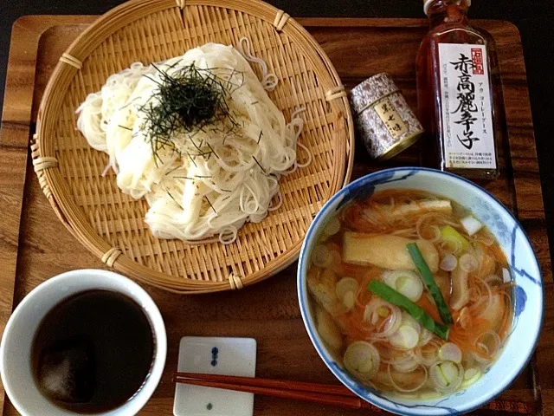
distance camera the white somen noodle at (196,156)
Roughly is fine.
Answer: ~531 mm
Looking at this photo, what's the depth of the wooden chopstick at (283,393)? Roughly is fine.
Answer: ~493 mm
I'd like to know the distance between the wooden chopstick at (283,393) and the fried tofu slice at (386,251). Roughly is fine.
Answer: ~110 mm
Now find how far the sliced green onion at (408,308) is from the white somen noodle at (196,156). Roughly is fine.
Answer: ~173 mm
